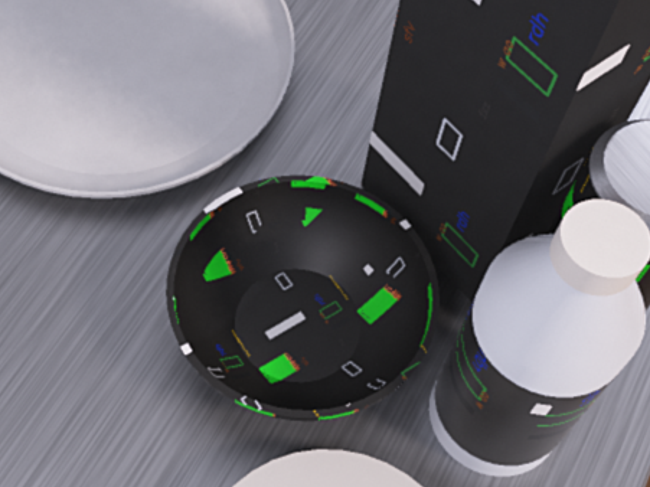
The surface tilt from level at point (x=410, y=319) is 54 degrees.
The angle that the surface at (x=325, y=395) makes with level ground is 41 degrees.
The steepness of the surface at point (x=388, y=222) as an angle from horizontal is 74 degrees.
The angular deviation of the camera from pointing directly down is 31 degrees.
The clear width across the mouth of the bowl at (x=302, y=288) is 12 centimeters.
